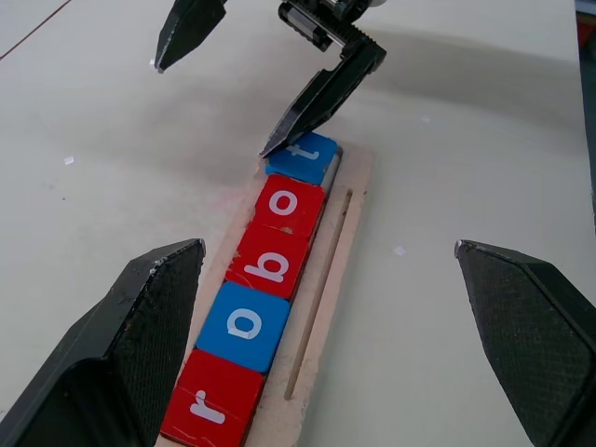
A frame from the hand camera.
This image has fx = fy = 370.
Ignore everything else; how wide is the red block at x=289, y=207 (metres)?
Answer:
0.031 metres
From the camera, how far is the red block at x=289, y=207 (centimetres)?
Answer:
18.5 centimetres
